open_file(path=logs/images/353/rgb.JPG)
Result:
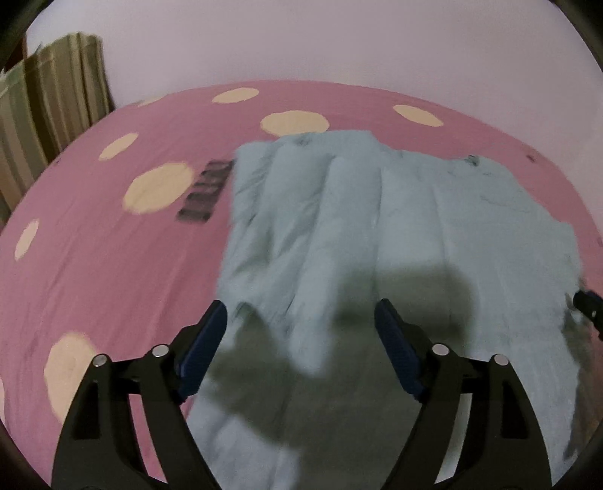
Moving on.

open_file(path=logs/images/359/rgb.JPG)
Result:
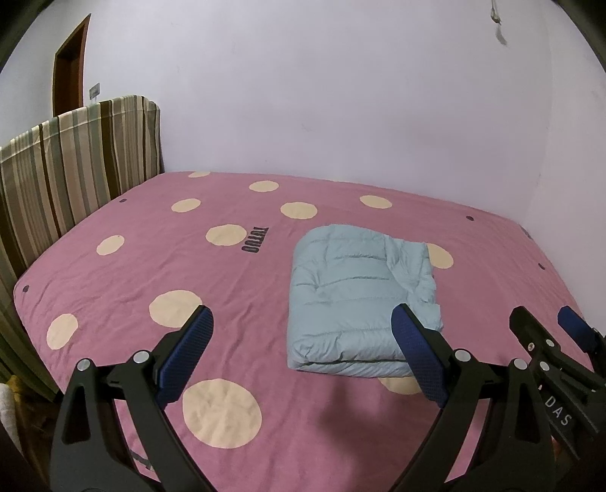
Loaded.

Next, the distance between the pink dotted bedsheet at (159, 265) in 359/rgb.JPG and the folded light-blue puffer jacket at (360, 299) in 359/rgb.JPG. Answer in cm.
43.1
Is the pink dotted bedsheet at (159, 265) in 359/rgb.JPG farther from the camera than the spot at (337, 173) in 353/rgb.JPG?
Yes.
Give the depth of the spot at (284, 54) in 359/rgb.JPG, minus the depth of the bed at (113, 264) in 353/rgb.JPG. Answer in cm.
49.1
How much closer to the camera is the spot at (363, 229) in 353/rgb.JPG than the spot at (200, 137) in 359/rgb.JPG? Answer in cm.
75.9
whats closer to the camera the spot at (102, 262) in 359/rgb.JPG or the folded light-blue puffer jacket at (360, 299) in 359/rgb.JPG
folded light-blue puffer jacket at (360, 299) in 359/rgb.JPG
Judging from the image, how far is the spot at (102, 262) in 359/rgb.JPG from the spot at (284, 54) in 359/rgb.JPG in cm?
93.4
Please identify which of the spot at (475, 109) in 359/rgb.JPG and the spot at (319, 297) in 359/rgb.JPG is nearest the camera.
spot at (319, 297) in 359/rgb.JPG
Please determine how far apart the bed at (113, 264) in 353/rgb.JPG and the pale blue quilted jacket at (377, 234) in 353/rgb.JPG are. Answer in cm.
25.5
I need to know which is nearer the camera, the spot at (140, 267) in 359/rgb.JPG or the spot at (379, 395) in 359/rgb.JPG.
spot at (379, 395) in 359/rgb.JPG
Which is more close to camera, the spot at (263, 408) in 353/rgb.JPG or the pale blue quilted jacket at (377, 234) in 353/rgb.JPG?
spot at (263, 408) in 353/rgb.JPG
